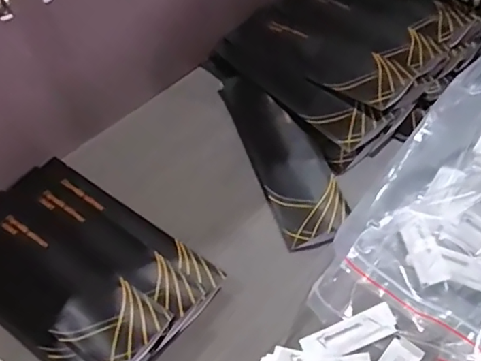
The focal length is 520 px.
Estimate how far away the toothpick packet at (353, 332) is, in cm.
49.6
